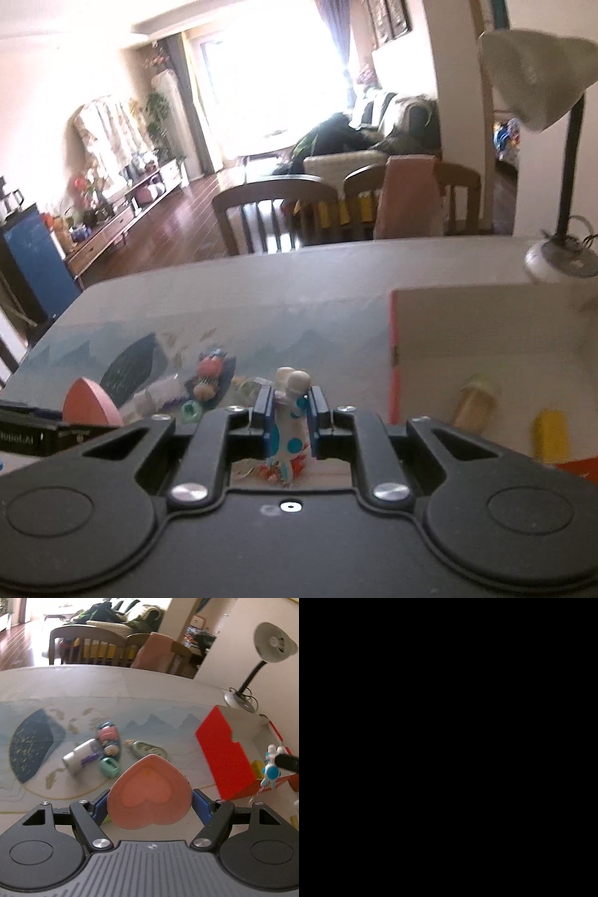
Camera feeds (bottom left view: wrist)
[request] Compute the depth of point column 70, row 687 in camera coordinates. Answer in inches. Digits only.
[reply] 16.5
[request] dist the silver cylinder at column 80, row 756 to the pink heart-shaped dish at column 150, row 793, in inches? Digits only.
[reply] 7.5
[request] How much distance separates the camera from the desk lamp at column 271, row 644, in inches? Digits only.
[reply] 14.7
[request] Along the viewing direction, how far away is the silver cylinder at column 80, row 756, in inches? Digits only.
[reply] 10.8
[request] What distance separates the pink heart-shaped dish at column 150, row 793 from the camera, in inches? Digits only.
[reply] 5.0
[request] How far is the red box at column 223, row 754 from me, looking through this camera, in inches? Digits only.
[reply] 13.9
[request] So how much further back is point column 174, row 737 than the patterned table mat at column 38, row 735, then, in inches? Digits only.
[reply] 4.7
